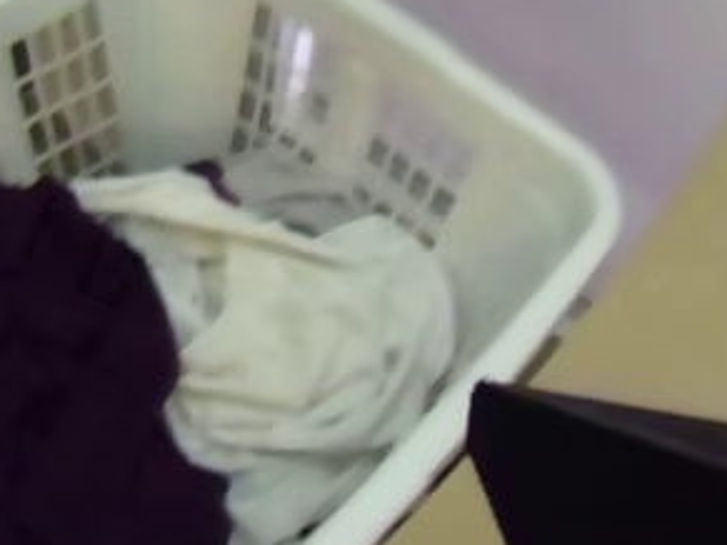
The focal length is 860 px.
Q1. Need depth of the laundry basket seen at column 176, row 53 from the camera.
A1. Maybe 25.4 in.

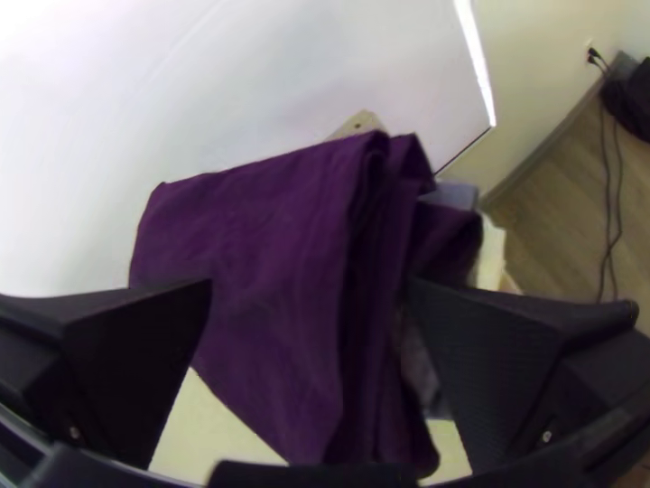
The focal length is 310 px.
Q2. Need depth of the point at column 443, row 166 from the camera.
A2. Maybe 27.6 in.

